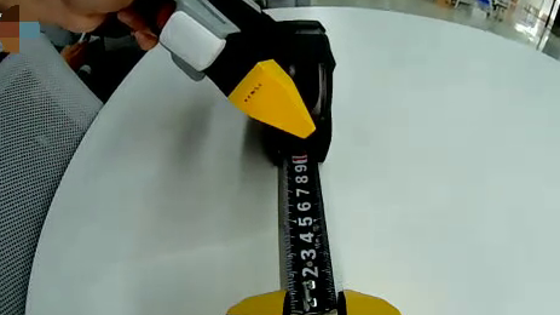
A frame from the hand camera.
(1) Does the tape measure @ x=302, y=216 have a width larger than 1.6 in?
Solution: No
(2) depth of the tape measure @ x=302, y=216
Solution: Estimated at 0.137 m.
